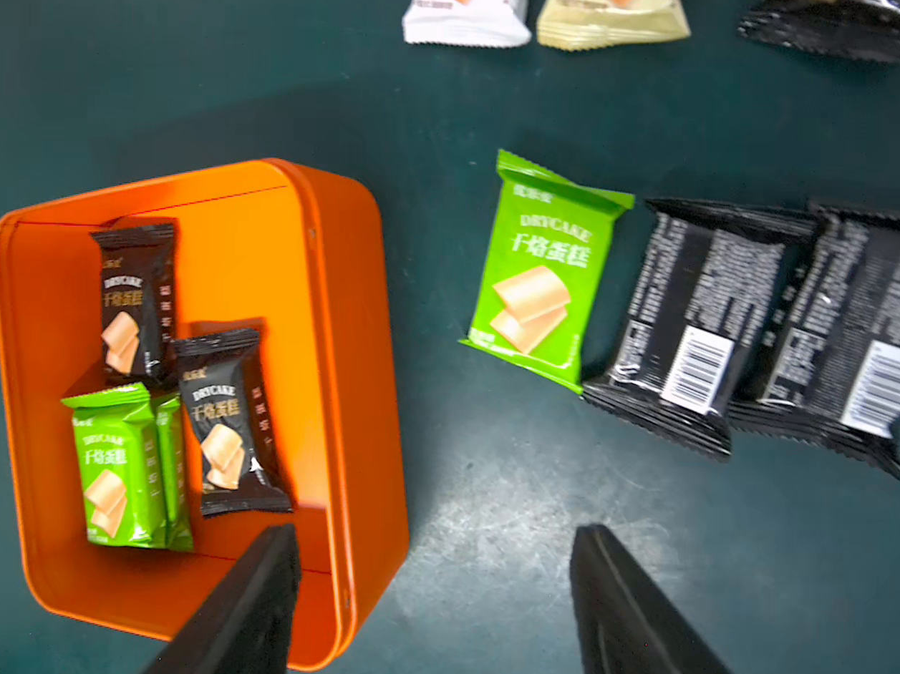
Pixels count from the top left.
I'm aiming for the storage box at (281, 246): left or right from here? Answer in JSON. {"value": "left"}
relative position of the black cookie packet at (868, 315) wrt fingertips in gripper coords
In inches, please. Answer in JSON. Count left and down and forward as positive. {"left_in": -5.6, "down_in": -0.5, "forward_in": 2.8}
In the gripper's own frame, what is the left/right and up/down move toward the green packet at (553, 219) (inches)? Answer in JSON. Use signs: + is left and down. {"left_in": -2.1, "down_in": -1.1}
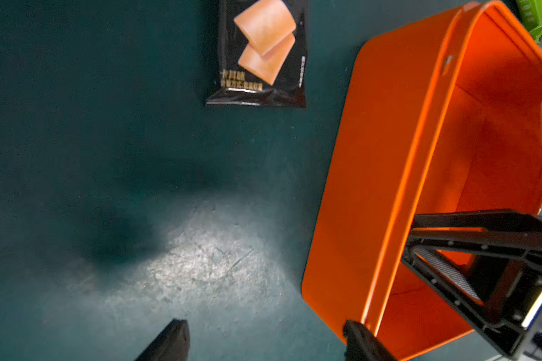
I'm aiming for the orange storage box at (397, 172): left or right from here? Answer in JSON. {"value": "right"}
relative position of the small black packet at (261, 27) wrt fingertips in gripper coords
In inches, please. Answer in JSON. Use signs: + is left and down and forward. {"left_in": 0.1, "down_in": -4.2, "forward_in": 2.4}
